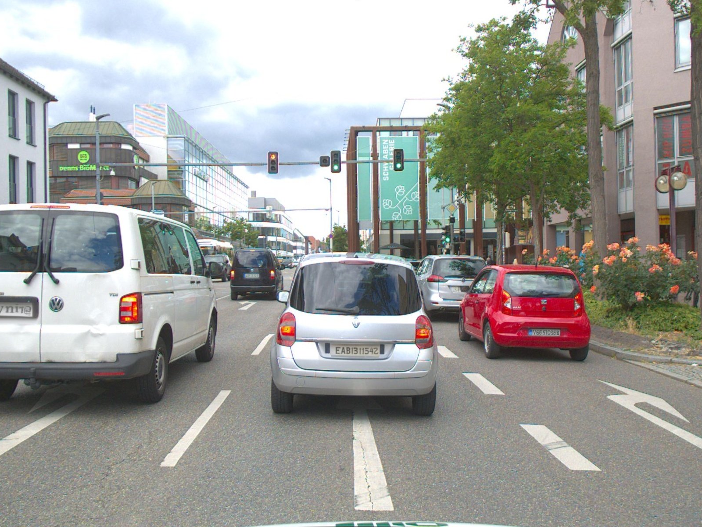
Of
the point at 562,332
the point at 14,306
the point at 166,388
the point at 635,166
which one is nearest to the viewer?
the point at 14,306

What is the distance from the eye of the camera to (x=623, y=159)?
106ft

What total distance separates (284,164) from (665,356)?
25943 millimetres

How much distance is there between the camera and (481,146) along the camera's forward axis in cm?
2384

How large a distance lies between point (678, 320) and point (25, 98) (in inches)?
1365

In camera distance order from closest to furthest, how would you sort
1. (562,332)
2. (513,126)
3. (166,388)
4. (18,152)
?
(166,388), (562,332), (513,126), (18,152)

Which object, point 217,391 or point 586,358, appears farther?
point 586,358

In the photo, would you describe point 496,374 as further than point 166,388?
Yes

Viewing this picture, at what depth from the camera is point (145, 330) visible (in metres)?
6.80

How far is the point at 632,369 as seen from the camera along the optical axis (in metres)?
10.3

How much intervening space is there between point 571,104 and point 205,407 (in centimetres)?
2056

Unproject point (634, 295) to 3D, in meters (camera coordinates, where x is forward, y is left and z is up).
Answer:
(14.39, -5.78, -0.62)

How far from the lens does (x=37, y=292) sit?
645 centimetres

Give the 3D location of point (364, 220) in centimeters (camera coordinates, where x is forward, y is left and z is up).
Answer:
(6484, -128, 377)

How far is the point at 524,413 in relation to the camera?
7.28 meters

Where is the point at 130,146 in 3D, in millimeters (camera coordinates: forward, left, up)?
(79073, 24537, 12398)

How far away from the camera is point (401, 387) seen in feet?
21.7

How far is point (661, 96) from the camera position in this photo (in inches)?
1146

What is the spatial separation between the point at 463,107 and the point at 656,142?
10.7m

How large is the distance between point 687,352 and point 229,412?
7.53 meters

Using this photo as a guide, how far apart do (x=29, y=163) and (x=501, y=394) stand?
36086mm

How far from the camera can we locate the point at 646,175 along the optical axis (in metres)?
29.6

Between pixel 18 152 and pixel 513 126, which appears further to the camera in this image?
pixel 18 152
